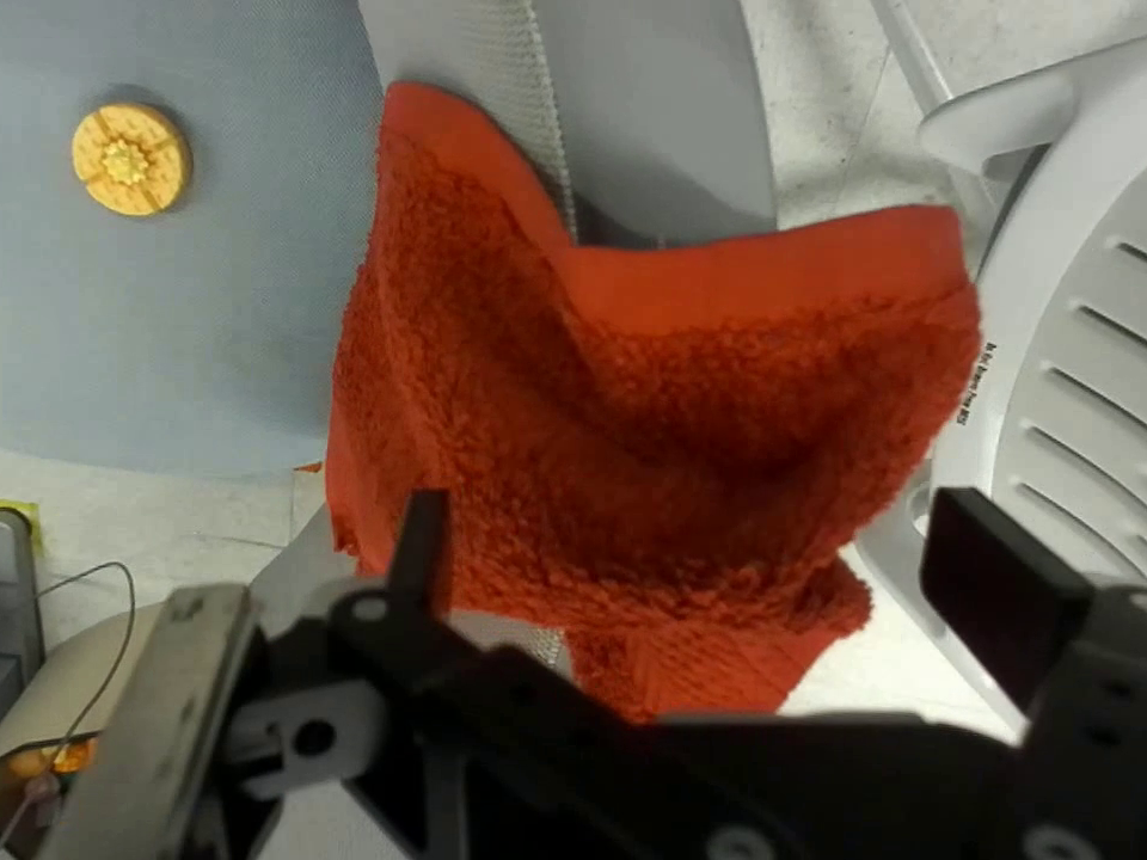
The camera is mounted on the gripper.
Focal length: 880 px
To grasp the yellow disc located at (129, 159), what opening width is needed?

It's about 3.0 inches across.

How far off is the yellow disc located at (129, 159) from the blue-grey seat located at (167, 357)?

It's about 6.0 inches.

